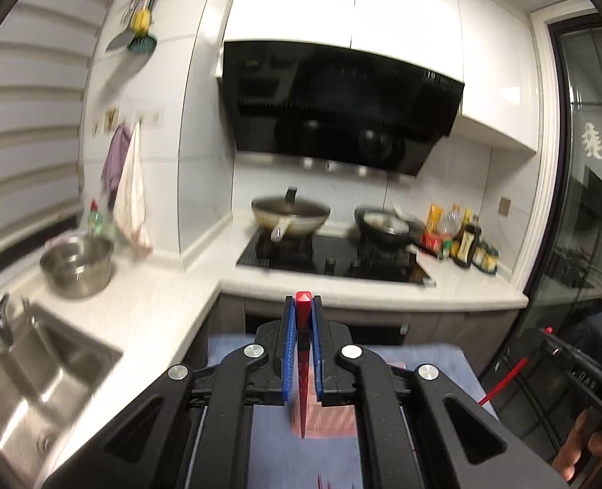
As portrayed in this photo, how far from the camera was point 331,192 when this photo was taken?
1220 mm

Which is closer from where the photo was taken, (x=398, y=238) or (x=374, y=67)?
(x=374, y=67)

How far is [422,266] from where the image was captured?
102.2cm

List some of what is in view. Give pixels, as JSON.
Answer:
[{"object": "sink", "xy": [39, 379]}, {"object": "red chopstick", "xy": [304, 364]}, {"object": "black stove", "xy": [334, 259]}]

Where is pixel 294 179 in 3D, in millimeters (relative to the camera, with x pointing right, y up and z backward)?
(-33, 323, -1202)

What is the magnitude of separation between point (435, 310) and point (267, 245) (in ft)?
2.252

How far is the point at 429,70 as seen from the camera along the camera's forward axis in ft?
2.019

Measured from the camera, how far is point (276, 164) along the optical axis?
3.857ft

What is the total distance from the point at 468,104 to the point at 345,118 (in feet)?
1.679

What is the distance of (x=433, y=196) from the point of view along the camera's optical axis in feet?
3.937

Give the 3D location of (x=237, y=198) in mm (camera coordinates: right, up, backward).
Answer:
(-333, 239, -1245)

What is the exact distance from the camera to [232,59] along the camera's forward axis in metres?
0.664

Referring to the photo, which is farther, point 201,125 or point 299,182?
point 299,182

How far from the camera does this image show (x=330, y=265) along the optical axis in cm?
87.9

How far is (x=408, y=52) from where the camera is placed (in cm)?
61.4

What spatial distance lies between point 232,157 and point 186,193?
1.607 feet

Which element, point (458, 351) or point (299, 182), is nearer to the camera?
point (458, 351)

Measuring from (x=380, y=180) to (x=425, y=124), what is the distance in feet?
1.429
